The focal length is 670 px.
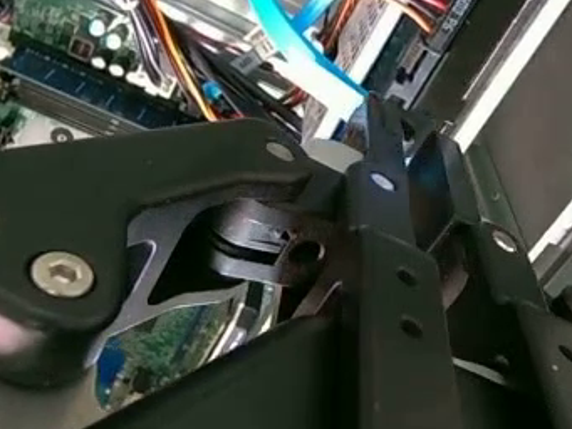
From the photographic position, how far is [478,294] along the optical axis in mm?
107

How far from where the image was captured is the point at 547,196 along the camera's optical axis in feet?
0.849

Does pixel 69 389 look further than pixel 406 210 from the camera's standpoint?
No

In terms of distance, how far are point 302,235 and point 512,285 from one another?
0.118 ft

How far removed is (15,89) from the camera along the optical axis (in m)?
0.351

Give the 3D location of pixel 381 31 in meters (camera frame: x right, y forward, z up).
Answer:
(0.029, 0.195, 0.055)

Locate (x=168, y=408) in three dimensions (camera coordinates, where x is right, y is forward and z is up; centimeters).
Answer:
(-1.2, 6.9, -1.9)

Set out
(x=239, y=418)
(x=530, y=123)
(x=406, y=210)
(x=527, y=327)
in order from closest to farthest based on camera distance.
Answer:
(x=239, y=418) → (x=527, y=327) → (x=406, y=210) → (x=530, y=123)

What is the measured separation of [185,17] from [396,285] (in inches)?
11.20

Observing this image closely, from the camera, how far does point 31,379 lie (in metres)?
0.073

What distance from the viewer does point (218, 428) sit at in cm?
6.9

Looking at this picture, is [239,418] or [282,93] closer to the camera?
[239,418]

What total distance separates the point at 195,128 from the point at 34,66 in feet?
0.824

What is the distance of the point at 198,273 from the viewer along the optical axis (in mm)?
108

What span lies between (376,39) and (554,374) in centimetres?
13.5

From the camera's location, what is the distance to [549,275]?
21.0cm

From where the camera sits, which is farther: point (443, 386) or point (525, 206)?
point (525, 206)

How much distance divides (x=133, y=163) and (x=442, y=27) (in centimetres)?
11.7

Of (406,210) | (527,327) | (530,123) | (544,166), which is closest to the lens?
(527,327)

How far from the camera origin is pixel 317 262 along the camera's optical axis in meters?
0.113

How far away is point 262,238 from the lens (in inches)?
4.37

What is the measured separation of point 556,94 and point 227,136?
216 mm

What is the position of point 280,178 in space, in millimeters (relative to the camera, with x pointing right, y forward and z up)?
(-1, 108, 6)
